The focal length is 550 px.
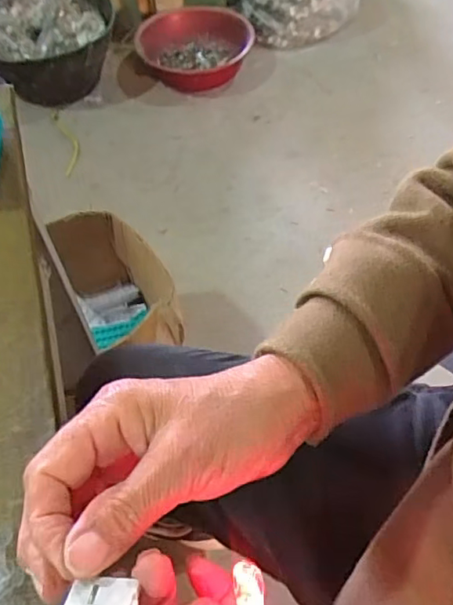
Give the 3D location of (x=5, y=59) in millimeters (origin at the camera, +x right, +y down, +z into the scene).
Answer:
(-574, -631, 1463)

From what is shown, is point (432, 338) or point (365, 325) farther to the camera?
point (432, 338)

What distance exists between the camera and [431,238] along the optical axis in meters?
0.303

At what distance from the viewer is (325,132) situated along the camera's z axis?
1544mm

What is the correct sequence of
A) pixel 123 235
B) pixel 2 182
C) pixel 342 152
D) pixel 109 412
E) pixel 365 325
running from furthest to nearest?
pixel 342 152, pixel 123 235, pixel 2 182, pixel 365 325, pixel 109 412

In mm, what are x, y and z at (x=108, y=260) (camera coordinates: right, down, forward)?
(-223, -80, 1055)

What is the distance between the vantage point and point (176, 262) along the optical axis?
1.264 meters

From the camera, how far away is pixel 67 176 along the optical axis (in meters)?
1.436

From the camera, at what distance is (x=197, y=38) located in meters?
1.798

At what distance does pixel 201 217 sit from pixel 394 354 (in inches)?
45.19

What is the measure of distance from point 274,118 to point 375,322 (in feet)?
4.606

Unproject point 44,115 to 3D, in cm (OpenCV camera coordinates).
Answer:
(-51.2, -52.5, 157.8)

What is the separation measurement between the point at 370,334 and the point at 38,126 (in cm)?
149.6

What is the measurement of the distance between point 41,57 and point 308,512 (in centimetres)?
152.0

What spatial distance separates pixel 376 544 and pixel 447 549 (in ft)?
0.164

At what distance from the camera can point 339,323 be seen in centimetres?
26.8

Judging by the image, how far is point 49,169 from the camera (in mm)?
1419

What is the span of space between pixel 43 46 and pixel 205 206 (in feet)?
2.126

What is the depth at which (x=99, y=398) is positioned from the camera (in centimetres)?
24.0

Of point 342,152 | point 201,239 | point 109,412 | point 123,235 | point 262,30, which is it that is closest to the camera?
point 109,412

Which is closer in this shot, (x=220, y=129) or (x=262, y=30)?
(x=220, y=129)

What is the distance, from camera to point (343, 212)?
1377 millimetres

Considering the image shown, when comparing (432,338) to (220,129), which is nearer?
(432,338)
